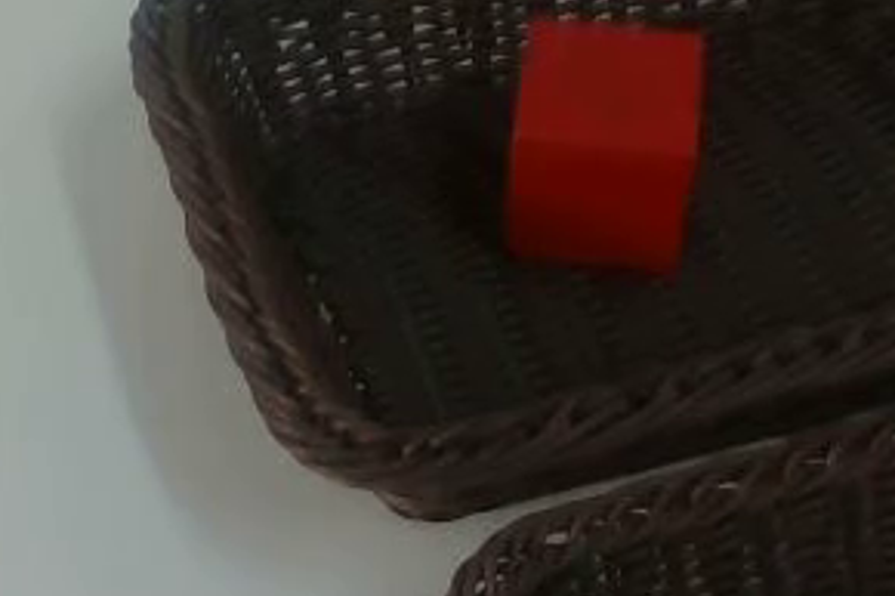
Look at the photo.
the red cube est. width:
1.9 inches
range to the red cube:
20.4 inches
